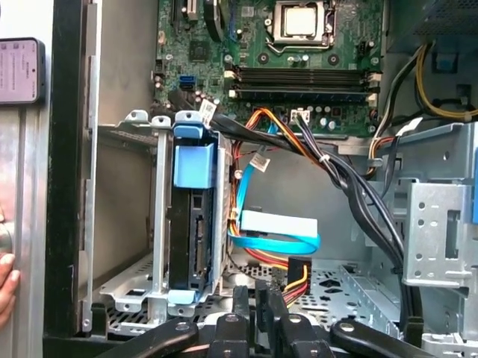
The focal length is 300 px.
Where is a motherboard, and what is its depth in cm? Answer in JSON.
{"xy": [293, 57], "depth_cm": 31.7}
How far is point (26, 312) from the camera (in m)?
0.368
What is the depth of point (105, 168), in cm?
24.2
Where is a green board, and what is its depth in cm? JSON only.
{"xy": [357, 16], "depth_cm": 31.3}
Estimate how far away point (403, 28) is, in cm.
28.4
